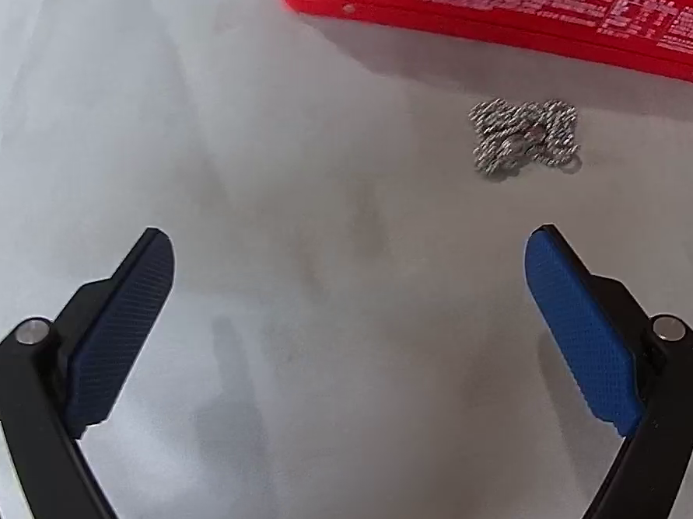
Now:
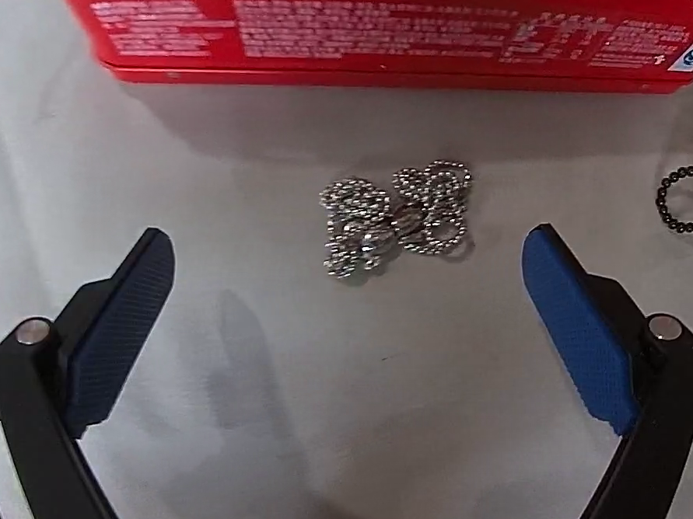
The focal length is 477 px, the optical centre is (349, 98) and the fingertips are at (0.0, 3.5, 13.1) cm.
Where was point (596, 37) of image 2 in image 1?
[666, 19]
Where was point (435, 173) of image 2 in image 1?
[554, 106]
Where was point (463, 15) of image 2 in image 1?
out of view
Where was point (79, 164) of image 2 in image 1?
[255, 69]
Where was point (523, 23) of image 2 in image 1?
out of view
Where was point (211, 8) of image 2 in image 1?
out of view
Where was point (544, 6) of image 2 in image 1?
out of view
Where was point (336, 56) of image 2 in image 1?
[486, 8]
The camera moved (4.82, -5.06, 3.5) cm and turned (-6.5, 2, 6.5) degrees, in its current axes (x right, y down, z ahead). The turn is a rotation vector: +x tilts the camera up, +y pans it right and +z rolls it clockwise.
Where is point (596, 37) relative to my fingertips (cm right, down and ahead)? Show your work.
Same point in image 1: (666, 19)
Lens distortion: too large to triangulate
Depth by eye ~ 13.9 cm
Right of the camera ~ 8.0 cm
Down from the camera ~ -2.0 cm
Offset = (right, down, depth) - fingertips = (8.0, -2.0, 13.9) - (0.0, 3.5, 13.1) = (8.0, -5.5, 0.8) cm
Between the fingers? no
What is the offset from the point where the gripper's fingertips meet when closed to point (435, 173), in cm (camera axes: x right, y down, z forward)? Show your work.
Same point in image 1: (554, 106)
Lens distortion: small
With the camera's turn undone = (554, 106) rotated by (6.5, -2, -6.5) degrees = (533, 30)
Parallax in y = 30 - 173 = -143 px
Pixels from centre = 30 - 98 = -68 px
Depth = (focal length * move down - pixels from centre * move ahead) / parallax = (477 * (-5.06) - (-68) * 3.5) / (-143) = (-2413.62 - (-238)) / (-143) = -2175.62 / (-143) = 15.2 cm
Right of the camera = (x - centre x) * depth / focal length = (435 - 349) * 15.2 / 477 = 2.7 cm
Down from the camera = (y - centre y) * depth / focal length = (173 - 98) * 15.2 / 477 = 2.4 cm
Offset = (right, down, depth) - fingertips = (2.7, 2.4, 15.2) - (0.0, 3.5, 13.1) = (2.7, -1.1, 2.1) cm
Between the fingers? no
